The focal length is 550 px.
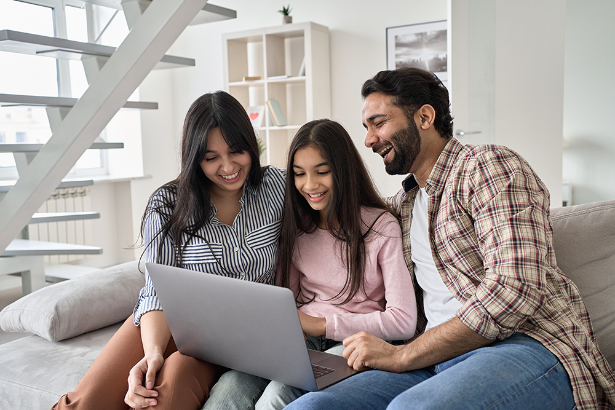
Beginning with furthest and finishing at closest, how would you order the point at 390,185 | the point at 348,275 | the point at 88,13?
the point at 390,185
the point at 88,13
the point at 348,275

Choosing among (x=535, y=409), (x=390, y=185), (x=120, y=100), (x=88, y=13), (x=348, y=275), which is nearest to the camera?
(x=535, y=409)

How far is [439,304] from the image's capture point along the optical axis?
136 centimetres

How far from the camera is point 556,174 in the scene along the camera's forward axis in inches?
120

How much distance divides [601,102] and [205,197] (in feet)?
8.54

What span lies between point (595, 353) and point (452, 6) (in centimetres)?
219

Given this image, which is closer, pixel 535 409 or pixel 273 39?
pixel 535 409

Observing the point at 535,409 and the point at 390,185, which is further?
the point at 390,185

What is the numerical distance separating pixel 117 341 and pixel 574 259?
1190 mm

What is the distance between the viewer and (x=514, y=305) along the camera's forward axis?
112cm

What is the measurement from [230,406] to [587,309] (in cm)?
88

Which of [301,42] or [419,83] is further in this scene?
[301,42]

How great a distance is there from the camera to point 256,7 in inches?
183

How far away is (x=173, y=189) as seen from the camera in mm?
1524

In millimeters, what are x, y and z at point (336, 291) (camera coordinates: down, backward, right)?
(233, -1468, 77)

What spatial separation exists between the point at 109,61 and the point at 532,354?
5.89ft

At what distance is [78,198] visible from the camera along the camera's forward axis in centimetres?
452

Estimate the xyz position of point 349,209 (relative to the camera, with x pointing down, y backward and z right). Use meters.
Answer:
(0.01, -1.47, 0.11)

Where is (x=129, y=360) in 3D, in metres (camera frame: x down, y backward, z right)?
(0.37, -1.31, -0.43)

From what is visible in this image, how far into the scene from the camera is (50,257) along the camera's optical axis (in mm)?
4414

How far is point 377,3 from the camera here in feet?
13.7

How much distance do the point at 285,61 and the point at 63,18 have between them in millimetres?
1832

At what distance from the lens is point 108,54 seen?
222 cm
